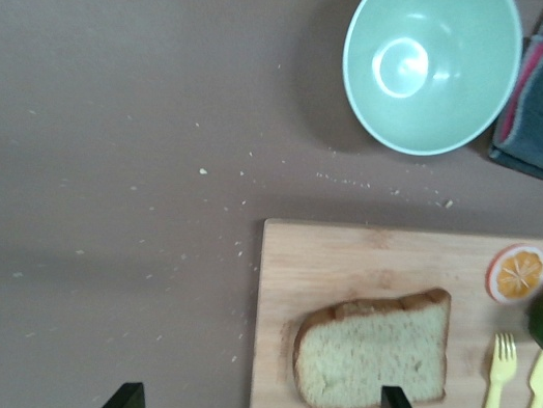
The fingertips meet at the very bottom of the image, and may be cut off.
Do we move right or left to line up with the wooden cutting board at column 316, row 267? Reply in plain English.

The side of the gripper that the wooden cutting board at column 316, row 267 is on is the right.

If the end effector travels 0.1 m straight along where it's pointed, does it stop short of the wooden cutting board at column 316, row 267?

Yes

